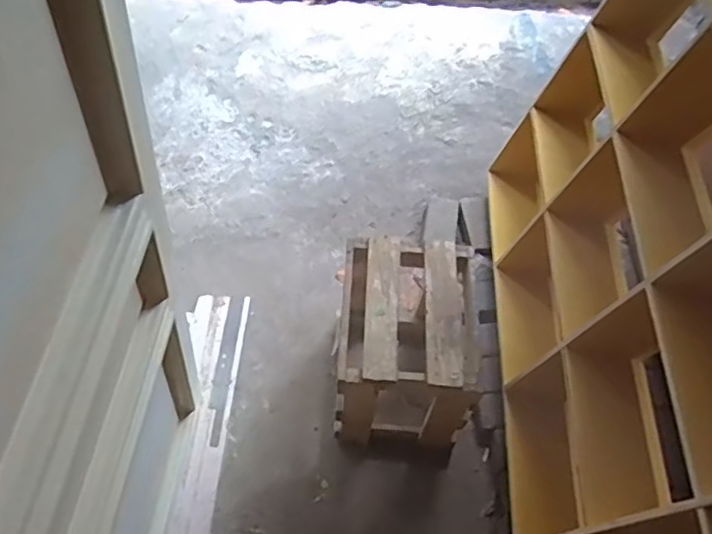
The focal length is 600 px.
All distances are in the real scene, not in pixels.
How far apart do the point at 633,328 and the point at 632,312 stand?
47 mm

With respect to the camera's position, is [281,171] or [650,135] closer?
[650,135]

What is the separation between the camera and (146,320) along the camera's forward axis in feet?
3.20

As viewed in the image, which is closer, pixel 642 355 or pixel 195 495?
pixel 642 355

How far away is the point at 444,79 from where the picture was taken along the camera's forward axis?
222.5cm

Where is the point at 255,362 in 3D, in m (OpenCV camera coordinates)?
(-0.294, 0.278, 1.728)

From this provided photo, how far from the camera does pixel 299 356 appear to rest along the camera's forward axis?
1735mm

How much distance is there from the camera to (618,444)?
52.48 inches

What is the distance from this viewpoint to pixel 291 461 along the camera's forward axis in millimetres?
1583

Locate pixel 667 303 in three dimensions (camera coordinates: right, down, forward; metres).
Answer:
(0.580, 0.068, 1.127)

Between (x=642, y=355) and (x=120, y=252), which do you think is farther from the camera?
(x=642, y=355)

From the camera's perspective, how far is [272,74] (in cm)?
221.9

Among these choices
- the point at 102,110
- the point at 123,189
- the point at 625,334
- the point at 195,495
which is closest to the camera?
the point at 102,110

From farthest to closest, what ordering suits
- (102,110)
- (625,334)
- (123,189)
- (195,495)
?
(195,495)
(625,334)
(123,189)
(102,110)

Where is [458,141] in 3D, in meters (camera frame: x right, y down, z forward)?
(0.362, -0.445, 2.122)

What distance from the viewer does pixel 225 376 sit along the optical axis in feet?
5.57

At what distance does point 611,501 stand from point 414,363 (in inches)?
23.39

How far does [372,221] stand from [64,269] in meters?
1.43

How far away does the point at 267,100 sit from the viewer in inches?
86.14

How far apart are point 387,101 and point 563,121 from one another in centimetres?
66.5

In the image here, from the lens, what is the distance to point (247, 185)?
2.04m

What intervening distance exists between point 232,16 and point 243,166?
660mm

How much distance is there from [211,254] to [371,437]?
0.79m
